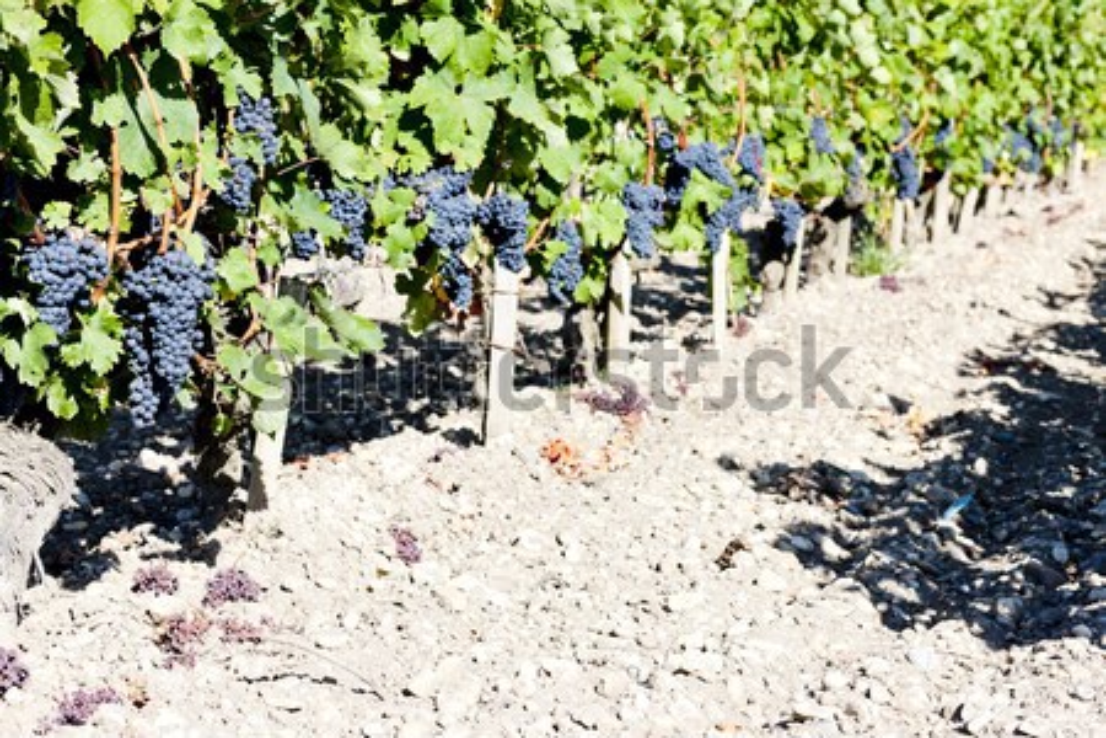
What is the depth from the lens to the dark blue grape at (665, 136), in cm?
734.6
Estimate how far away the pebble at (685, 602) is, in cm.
510.2
